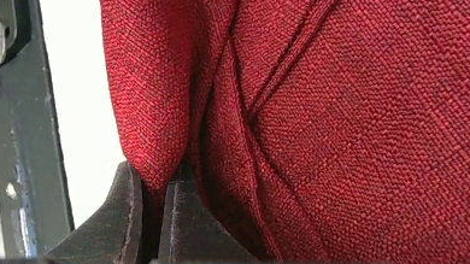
### whats the distance gripper tips -> the cloth at (332,0)
2.9 inches.

